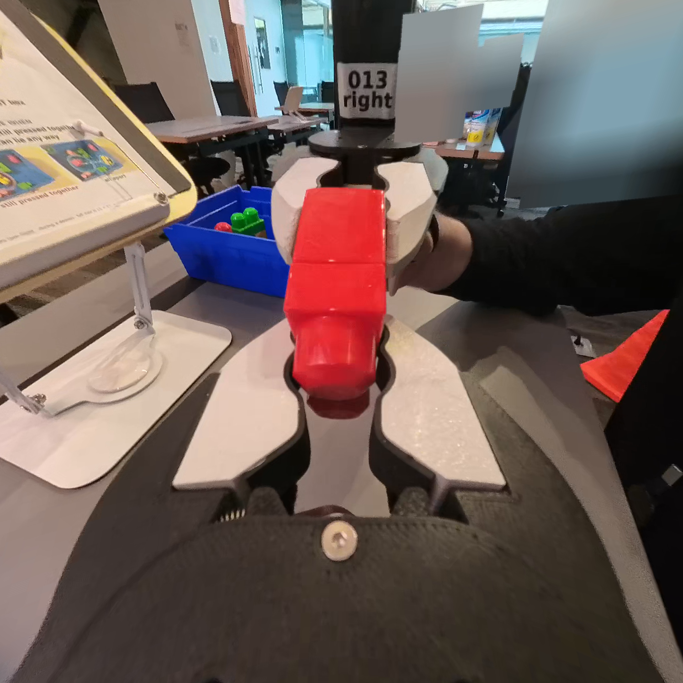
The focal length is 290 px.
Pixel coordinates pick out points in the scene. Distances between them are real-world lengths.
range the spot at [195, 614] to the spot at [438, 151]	176.7 cm
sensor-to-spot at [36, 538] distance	22.1 cm
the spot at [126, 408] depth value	30.4 cm
